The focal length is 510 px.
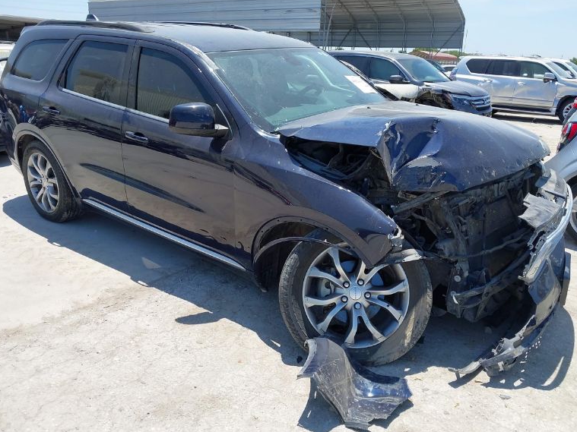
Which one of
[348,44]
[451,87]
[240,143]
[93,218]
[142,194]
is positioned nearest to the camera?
[240,143]

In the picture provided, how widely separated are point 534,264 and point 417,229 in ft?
2.21

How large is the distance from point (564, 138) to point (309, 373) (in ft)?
13.2

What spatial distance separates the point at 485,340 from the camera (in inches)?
134

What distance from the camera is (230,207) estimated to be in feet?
11.3

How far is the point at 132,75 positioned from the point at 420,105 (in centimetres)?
234

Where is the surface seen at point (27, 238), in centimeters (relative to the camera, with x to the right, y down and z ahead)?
(-253, 21, 496)

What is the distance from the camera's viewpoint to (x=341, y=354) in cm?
290

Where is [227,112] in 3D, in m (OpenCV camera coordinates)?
(-0.41, -0.69, 3.42)

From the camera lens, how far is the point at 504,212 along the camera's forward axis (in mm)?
3458

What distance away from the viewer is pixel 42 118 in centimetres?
480

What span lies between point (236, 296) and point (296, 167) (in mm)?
1335

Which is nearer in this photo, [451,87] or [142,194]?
[142,194]

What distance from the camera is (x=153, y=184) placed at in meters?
3.92

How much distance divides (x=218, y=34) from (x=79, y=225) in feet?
8.18

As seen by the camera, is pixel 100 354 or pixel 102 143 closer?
pixel 100 354

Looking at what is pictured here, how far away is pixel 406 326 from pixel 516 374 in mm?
739

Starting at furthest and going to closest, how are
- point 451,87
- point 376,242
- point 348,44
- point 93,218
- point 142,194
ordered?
point 348,44
point 451,87
point 93,218
point 142,194
point 376,242

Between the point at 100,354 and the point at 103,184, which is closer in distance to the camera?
the point at 100,354

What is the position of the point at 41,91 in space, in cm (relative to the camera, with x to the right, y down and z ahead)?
(-235, -119, 485)

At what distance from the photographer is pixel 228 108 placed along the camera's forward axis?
11.2 feet

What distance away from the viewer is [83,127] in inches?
173

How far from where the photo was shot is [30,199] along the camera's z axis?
539 cm
